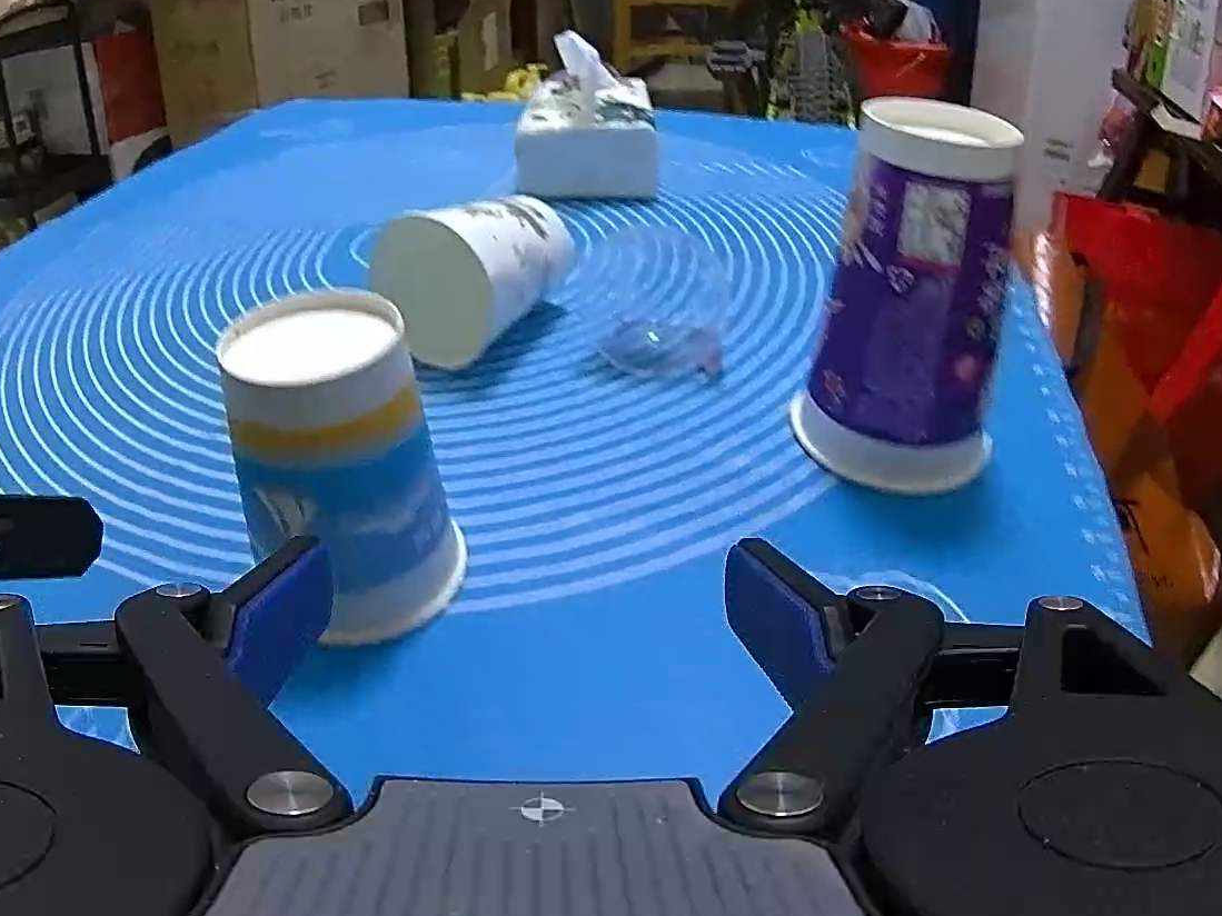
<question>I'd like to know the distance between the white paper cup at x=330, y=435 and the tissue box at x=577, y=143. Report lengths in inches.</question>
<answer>14 inches.</answer>
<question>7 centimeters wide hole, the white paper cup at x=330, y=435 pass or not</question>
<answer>Yes.</answer>
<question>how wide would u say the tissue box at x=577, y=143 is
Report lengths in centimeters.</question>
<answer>9 centimeters.</answer>
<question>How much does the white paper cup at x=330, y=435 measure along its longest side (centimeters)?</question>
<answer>10 centimeters.</answer>
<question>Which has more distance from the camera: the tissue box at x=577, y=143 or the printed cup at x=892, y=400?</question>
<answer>The tissue box.</answer>
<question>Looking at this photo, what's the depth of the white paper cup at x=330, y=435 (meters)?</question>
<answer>0.20 meters.</answer>
